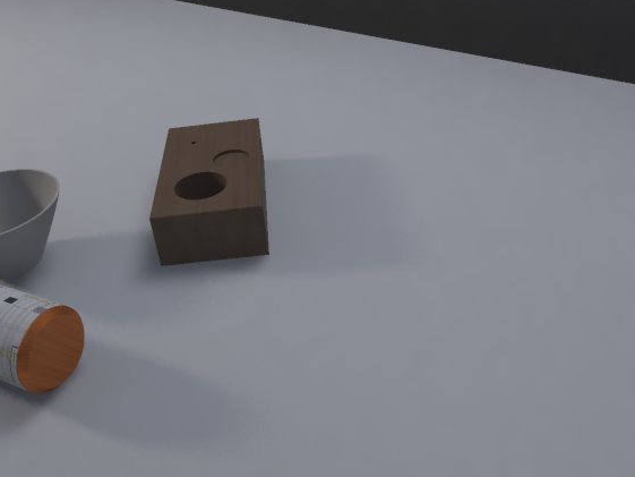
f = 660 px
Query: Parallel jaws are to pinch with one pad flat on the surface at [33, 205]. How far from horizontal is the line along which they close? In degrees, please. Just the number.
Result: 28
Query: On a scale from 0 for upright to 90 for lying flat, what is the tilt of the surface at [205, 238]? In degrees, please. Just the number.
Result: 0
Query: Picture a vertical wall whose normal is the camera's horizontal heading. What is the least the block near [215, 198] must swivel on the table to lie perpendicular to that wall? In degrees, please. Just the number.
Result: 3
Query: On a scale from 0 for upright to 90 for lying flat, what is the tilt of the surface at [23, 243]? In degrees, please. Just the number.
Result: 27
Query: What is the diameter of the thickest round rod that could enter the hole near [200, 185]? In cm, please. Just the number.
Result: 4.1
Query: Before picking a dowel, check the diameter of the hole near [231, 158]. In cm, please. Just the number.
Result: 3.0
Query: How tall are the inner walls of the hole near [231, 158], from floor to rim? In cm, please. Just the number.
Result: 0.3
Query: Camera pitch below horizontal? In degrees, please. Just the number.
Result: 36
